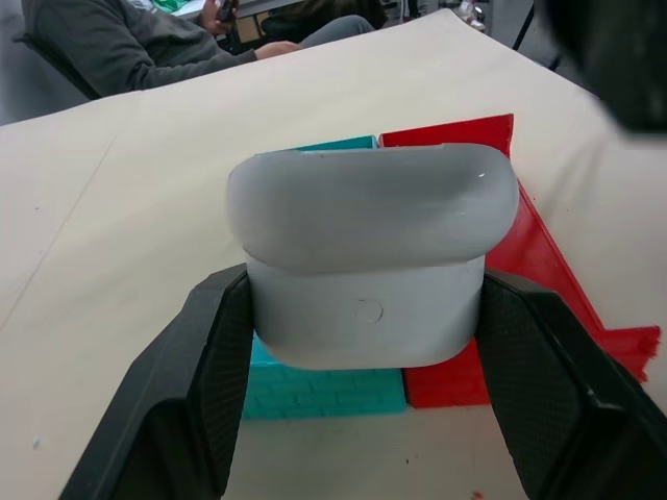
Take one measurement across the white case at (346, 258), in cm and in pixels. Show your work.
Physical size ≈ 4.9 cm
Edge pixels: (246, 263), (486, 253)
Size in pixels = √((486 - 246)² + (263 - 253)²) = 240 px
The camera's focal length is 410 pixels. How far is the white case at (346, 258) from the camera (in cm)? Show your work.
Depth = focal length · physical size / size in pixels = 410 · 4.9 / 240 = 8.4 cm
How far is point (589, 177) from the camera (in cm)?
24.8
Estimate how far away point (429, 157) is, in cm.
7.7
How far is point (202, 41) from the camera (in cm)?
101.9
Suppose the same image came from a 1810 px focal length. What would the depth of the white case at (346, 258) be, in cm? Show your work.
Depth = focal length · physical size / size in pixels = 1810 · 4.9 / 240 = 37.0 cm
